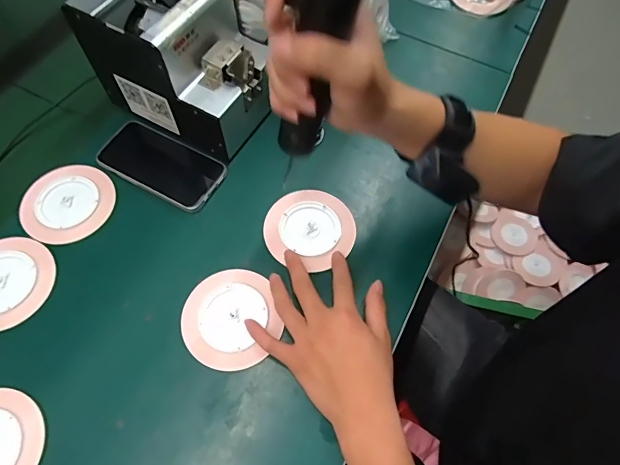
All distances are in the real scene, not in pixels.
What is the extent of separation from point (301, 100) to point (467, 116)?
151 millimetres

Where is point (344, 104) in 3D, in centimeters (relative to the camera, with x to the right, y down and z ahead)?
(2.4, -8.9, 28.6)

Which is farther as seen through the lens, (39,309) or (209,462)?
(39,309)

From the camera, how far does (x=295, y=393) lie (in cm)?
39.0

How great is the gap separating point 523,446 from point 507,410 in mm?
38

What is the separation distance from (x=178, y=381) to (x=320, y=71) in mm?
308

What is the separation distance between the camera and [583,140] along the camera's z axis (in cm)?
37.8

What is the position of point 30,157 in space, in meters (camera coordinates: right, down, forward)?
(-0.389, -0.105, 0.571)

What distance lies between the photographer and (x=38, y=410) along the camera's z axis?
375mm

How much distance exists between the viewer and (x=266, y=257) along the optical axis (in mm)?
445

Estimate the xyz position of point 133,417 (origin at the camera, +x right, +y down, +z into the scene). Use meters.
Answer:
(-0.164, 0.171, 0.380)

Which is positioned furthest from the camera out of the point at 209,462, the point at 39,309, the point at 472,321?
the point at 472,321

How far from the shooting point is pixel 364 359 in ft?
1.164

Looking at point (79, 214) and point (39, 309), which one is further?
point (79, 214)

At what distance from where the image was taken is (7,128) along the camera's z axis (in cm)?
55.8

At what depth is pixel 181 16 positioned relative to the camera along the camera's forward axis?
0.405 m

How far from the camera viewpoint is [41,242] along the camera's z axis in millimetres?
447

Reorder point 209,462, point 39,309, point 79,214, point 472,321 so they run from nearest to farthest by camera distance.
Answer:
point 209,462 → point 39,309 → point 79,214 → point 472,321

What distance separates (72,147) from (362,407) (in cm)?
53.6

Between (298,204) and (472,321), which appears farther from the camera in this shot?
(472,321)

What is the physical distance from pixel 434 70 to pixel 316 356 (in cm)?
44.3

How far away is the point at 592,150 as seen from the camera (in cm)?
35.9

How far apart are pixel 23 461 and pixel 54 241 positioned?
0.696 ft
